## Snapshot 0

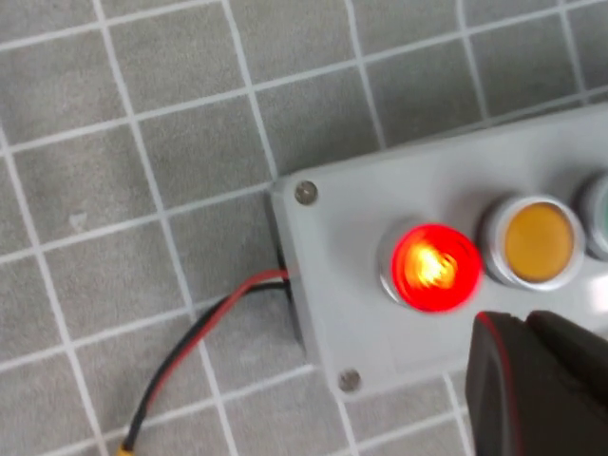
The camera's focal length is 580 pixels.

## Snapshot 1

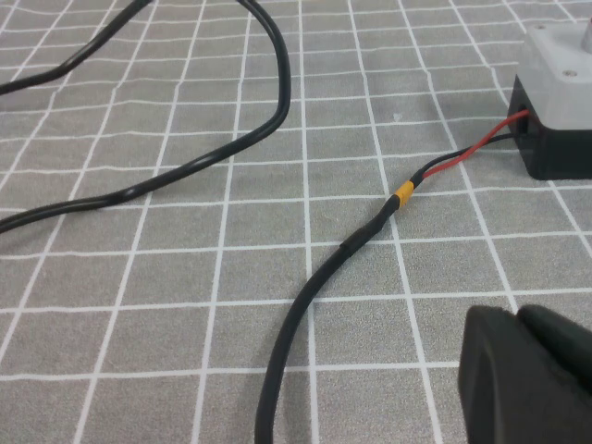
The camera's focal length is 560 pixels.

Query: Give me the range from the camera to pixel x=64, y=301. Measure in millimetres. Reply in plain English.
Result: The depth of pixel x=64, y=301 is 278 mm.
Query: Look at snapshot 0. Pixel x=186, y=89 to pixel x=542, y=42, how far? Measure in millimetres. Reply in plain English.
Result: The Euclidean distance from pixel x=186, y=89 to pixel x=542, y=42 measures 175 mm.
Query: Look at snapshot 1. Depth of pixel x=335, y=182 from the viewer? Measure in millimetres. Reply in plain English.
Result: From the look of it, pixel x=335, y=182 is 328 mm from the camera.
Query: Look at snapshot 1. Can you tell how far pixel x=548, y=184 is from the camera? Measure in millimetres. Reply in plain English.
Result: From the look of it, pixel x=548, y=184 is 311 mm from the camera.
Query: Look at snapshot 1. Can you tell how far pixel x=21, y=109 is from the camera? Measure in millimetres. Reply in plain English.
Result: Seen from the camera, pixel x=21, y=109 lies at a depth of 432 mm.
